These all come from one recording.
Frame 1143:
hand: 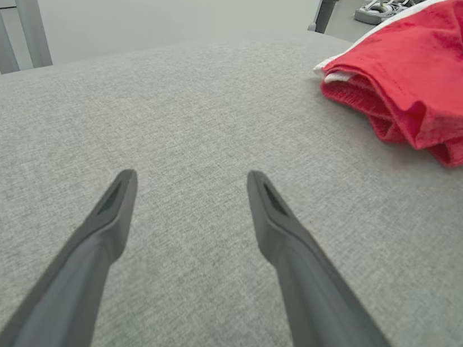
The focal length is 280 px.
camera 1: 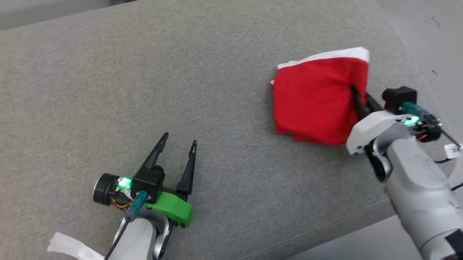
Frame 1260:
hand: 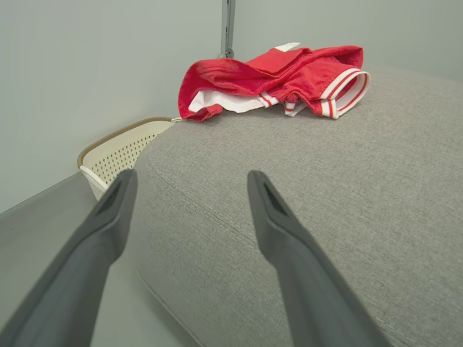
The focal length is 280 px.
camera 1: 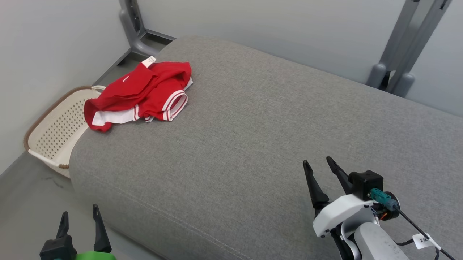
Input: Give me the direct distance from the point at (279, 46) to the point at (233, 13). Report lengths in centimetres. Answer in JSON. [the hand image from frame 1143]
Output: {"answer_cm": 47.2}
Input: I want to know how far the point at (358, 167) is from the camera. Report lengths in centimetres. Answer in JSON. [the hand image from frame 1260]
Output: {"answer_cm": 28.8}
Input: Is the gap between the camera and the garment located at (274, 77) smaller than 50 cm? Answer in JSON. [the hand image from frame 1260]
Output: {"answer": true}
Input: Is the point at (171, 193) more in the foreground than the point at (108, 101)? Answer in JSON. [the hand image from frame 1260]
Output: {"answer": true}
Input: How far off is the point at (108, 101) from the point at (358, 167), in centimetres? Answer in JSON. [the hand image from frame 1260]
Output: {"answer_cm": 58.8}
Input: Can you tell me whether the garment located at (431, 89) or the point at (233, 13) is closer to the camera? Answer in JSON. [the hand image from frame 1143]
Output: {"answer": "garment located at (431, 89)"}
